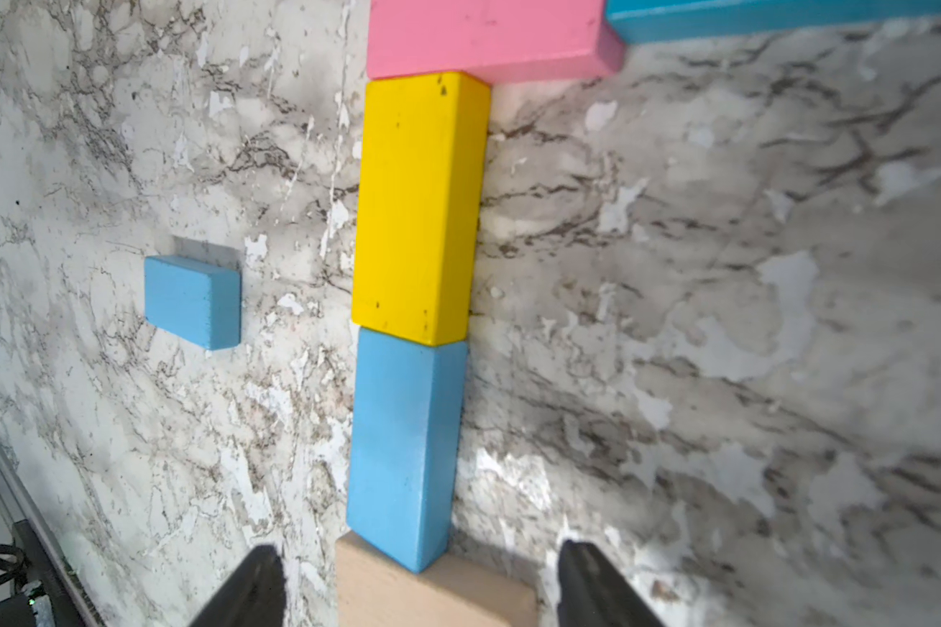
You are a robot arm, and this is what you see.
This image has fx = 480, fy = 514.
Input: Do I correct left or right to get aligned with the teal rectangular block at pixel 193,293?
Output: left
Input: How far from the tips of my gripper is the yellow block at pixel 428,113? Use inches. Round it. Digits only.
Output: 4
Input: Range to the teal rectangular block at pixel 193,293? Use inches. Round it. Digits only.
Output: 8
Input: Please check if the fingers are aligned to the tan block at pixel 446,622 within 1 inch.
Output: No.
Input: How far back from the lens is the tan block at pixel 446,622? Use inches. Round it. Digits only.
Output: 5
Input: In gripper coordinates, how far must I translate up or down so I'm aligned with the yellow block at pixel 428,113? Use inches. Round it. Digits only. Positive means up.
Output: 3
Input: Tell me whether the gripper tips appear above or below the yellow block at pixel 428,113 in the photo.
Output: Below.
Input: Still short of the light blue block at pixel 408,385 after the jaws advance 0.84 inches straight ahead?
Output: Yes.
